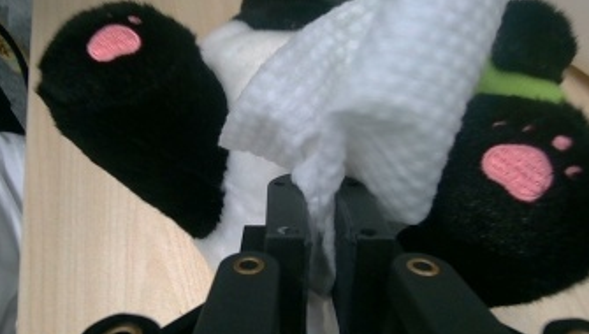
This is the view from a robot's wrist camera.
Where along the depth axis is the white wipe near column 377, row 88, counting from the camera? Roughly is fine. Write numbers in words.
eight centimetres
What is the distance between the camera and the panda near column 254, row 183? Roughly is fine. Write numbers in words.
eleven centimetres
